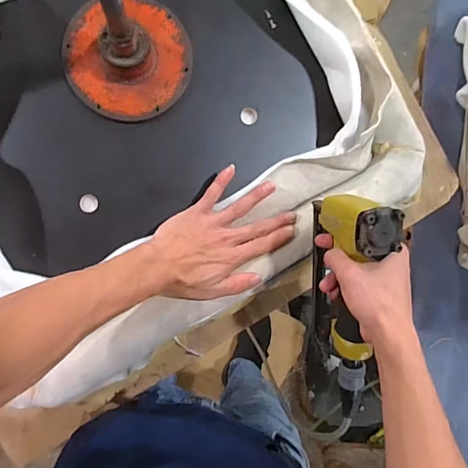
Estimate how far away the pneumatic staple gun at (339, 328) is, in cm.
47.0
